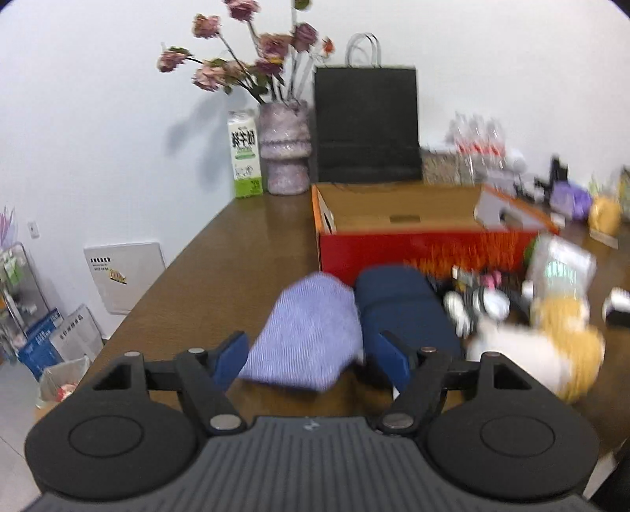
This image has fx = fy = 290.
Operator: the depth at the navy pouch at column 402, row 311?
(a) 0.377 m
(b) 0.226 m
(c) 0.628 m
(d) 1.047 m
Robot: (b) 0.226 m
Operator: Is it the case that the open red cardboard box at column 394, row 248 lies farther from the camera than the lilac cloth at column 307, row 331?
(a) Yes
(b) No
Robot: (a) Yes
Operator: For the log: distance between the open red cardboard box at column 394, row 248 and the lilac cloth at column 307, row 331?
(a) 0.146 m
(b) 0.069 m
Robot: (a) 0.146 m
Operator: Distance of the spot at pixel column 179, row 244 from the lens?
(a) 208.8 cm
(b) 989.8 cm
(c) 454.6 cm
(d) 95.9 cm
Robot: (d) 95.9 cm
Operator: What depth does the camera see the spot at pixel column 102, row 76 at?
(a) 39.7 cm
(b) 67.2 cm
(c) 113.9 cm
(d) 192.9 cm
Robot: (b) 67.2 cm
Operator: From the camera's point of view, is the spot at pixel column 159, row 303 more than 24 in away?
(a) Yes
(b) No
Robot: (b) No
